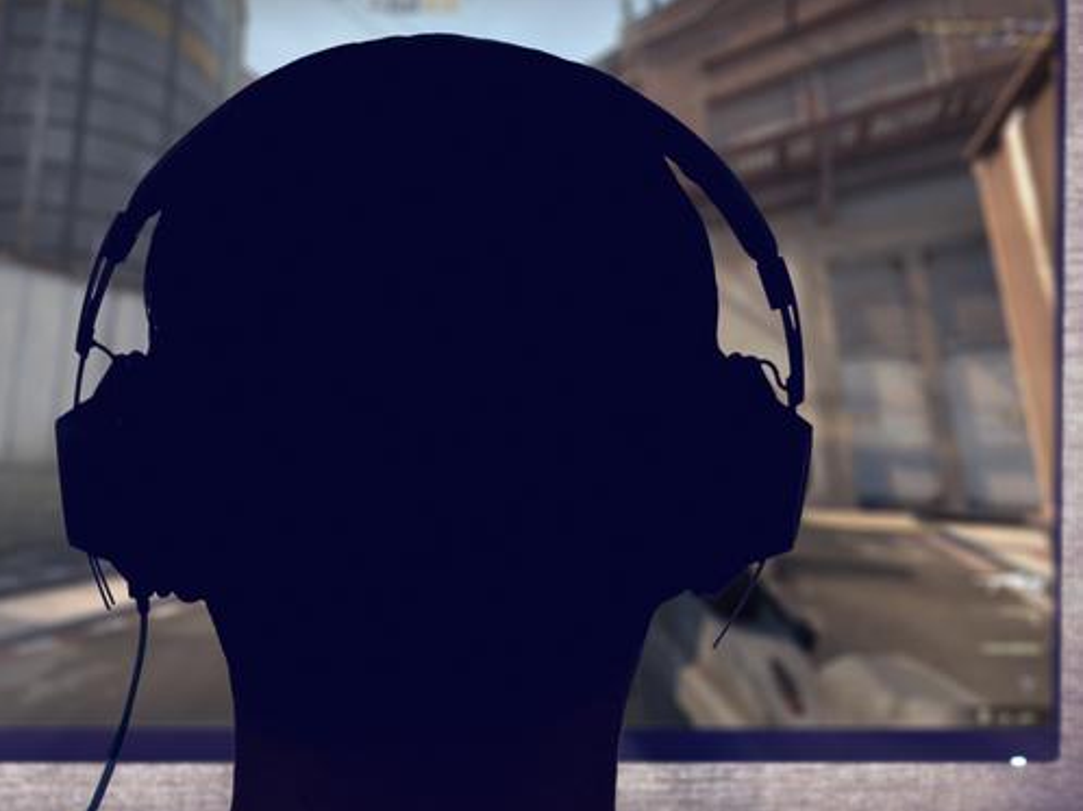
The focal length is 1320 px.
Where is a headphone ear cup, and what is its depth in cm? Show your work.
Pixel: (747, 477)
Endpoints: (718, 592), (757, 362)
Size in pixels = sqrt((757 - 718)^2 + (592 - 362)^2) = 233 px
Physical size: about 6.0 cm
Depth = focal length * physical size / size in pixels = 1320 * 6.0 / 233 = 34.0 cm
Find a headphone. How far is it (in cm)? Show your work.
Pixel: (131, 394)
Endpoints: (59, 433), (803, 368)
Size in pixels = sqrt((803 - 59)^2 + (433 - 368)^2) = 747 px
Physical size: about 20.5 cm
Depth = focal length * physical size / size in pixels = 1320 * 20.5 / 747 = 36.2 cm
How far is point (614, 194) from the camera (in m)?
0.304
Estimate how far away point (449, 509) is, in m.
0.301
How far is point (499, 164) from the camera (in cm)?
30.5
